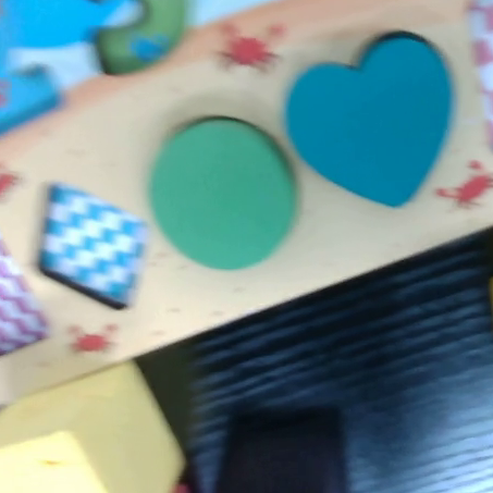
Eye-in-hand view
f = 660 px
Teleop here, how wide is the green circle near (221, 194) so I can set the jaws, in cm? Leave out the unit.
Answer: 3.3
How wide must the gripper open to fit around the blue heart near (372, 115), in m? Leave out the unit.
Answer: 0.032
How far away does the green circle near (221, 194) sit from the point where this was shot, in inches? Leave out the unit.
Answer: 5.8
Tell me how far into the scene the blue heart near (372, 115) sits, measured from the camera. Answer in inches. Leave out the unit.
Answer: 5.5
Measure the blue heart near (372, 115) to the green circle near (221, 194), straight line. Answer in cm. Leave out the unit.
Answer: 3.8
